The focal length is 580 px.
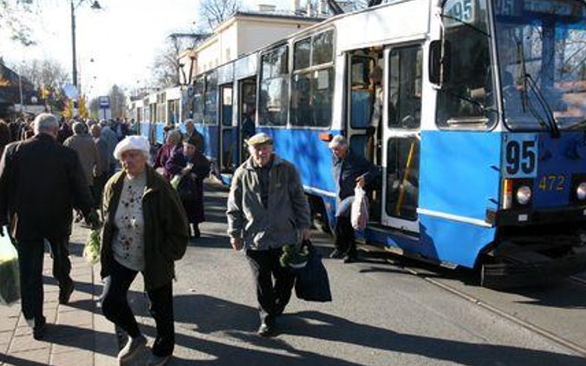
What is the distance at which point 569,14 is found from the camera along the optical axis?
6417mm

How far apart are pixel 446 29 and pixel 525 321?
306cm

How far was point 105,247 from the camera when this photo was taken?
426 centimetres

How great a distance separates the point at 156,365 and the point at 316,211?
5255 mm

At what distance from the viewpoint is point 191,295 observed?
6.34 m

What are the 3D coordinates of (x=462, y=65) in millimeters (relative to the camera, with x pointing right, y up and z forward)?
(1765, 1230, 6128)

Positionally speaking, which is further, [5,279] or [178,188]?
[178,188]

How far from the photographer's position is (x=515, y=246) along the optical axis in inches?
244

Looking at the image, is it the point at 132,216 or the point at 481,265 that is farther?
the point at 481,265

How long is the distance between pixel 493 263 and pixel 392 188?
164 cm

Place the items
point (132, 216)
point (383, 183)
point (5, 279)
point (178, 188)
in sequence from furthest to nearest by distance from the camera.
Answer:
1. point (178, 188)
2. point (383, 183)
3. point (5, 279)
4. point (132, 216)

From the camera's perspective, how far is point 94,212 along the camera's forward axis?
5.20 m

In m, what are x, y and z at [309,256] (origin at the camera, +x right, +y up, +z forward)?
(0.15, -0.64, 5.10)

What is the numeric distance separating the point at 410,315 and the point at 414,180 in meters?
1.86

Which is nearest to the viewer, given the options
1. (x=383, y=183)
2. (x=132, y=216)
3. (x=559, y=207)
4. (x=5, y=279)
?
(x=132, y=216)

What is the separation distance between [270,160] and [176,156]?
447 cm

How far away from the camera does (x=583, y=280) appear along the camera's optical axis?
6.78m

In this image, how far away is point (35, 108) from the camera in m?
37.2

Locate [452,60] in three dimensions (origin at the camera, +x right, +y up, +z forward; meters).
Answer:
(1.68, 1.30, 6.19)

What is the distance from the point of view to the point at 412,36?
6733 millimetres

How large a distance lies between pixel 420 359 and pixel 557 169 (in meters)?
2.70

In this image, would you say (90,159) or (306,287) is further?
(90,159)

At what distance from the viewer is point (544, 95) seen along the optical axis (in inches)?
240
